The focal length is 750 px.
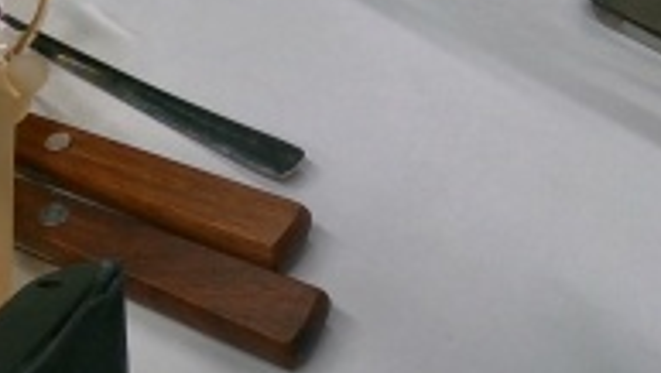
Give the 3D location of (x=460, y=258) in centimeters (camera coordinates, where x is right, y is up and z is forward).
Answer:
(2.7, -1.5, 15.6)

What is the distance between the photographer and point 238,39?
0.21m

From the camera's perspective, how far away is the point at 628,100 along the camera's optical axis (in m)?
0.19

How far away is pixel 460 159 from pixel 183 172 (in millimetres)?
64

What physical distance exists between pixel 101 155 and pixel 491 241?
0.286 ft

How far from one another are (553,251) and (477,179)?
0.03 metres

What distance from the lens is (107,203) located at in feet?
0.53

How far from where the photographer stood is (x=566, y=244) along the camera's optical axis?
157mm

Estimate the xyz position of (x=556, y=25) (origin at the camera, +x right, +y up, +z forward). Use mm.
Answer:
(61, 43, 207)

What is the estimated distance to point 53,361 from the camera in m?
0.07

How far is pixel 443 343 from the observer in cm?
14.2

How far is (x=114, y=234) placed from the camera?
0.15m

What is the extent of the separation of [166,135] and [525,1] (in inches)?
4.25

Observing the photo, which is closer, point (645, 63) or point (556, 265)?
point (556, 265)

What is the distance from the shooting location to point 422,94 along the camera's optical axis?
0.19 metres

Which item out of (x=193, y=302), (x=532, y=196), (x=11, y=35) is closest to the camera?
(x=193, y=302)

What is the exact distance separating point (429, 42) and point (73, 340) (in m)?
0.15

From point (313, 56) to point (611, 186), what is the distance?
8.3cm

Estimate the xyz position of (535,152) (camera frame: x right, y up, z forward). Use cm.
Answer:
(4.8, 0.8, 17.6)

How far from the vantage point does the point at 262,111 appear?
18.8 cm

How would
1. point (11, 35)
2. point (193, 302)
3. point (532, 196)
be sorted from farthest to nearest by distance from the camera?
point (11, 35) > point (532, 196) > point (193, 302)

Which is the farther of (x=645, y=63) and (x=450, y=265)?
(x=645, y=63)

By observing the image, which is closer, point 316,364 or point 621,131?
point 316,364
